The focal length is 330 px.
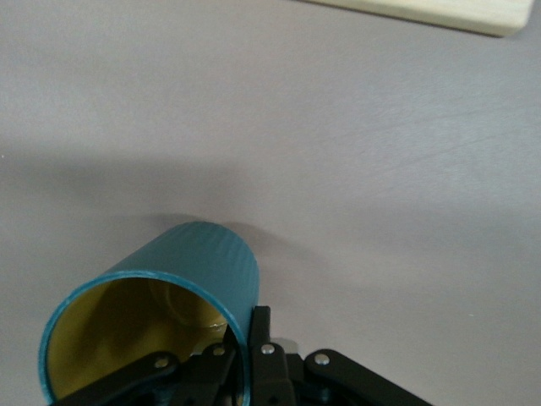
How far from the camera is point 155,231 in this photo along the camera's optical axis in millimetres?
240

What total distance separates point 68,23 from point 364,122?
213mm

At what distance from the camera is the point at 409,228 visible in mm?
231

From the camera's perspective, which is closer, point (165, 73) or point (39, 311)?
point (165, 73)

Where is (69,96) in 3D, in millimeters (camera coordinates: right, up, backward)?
(-143, 76, -229)

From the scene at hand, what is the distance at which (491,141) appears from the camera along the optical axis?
221mm

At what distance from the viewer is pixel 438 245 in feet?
0.761

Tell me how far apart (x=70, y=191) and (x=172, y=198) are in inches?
3.03

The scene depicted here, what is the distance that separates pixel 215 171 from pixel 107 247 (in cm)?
10.0

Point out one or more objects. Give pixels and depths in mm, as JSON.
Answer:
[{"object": "dark teal cup", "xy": [183, 284], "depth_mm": 123}]

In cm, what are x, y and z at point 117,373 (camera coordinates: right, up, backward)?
(-5.0, -5.4, -10.4)

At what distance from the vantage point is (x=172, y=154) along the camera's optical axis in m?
0.231

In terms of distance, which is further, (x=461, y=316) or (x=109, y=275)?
(x=461, y=316)

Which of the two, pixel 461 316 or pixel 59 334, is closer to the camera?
pixel 59 334

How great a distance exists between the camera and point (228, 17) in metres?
0.216

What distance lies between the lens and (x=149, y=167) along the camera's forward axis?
0.234 meters

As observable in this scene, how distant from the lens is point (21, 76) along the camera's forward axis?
0.227 meters

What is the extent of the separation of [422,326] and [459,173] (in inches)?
4.48
